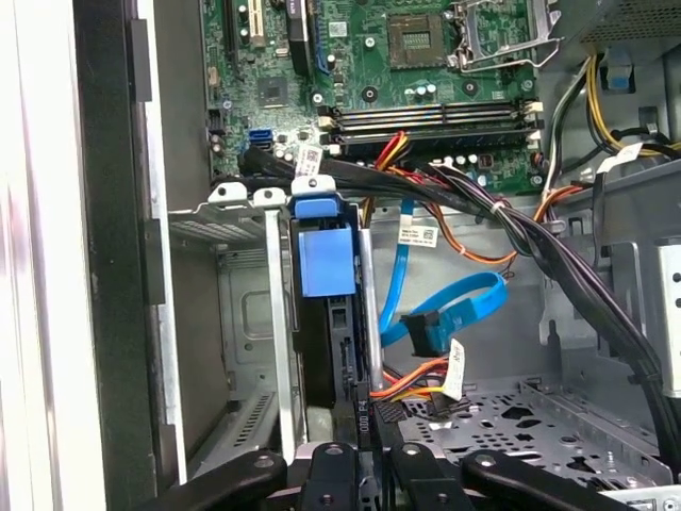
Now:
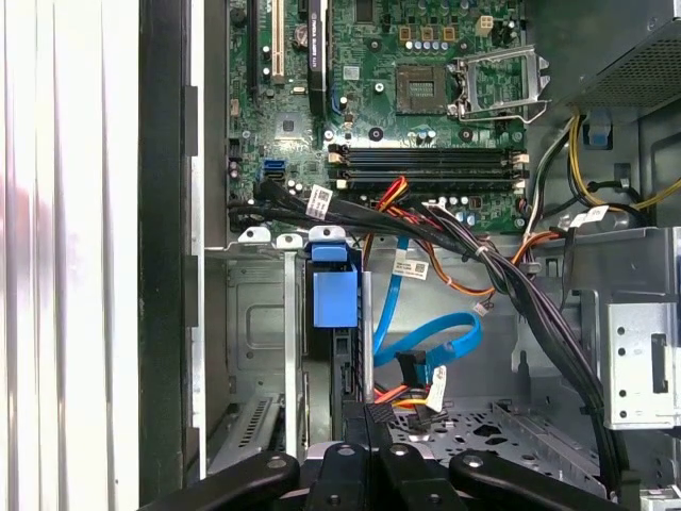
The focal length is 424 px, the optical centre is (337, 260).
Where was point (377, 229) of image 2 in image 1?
[376, 192]
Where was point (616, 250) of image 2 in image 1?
[657, 190]
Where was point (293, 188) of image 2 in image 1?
[282, 159]
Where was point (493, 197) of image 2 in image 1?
[504, 154]
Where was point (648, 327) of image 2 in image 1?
out of view
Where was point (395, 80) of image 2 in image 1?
[387, 33]
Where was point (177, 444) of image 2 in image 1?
[147, 446]
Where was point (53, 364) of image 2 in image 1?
[38, 370]
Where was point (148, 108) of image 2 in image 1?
[87, 45]
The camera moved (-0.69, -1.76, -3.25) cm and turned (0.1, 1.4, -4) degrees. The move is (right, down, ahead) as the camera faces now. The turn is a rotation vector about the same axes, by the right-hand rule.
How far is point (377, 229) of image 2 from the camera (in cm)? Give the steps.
Match in image 1: (376, 192)
Lens distortion: small
With the camera's turn undone = (376, 192) rotated by (-0.1, -1.4, 4) degrees = (370, 195)
Parallax in y = 195 - 229 = -34 px
Pixels from centre = 195 - 260 = -65 px
Depth = (focal length * move down - pixels from centre * move ahead) / parallax = (424 * (-1.76) - (-65) * (-3.25)) / (-34) = (-746.24 - 211.25) / (-34) = -957.49 / (-34) = 28.2 cm
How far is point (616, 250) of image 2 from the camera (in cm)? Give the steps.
Match in image 1: (657, 190)
Lens distortion: small
With the camera's turn undone = (657, 190) rotated by (-0.1, -1.4, 4) degrees = (645, 214)
Parallax in y = 214 - 250 = -36 px
Pixels from centre = 214 - 260 = -46 px
Depth = (focal length * move down - pixels from centre * move ahead) / parallax = (424 * (-1.76) - (-46) * (-3.25)) / (-36) = (-746.24 - 149.5) / (-36) = -895.74 / (-36) = 24.9 cm
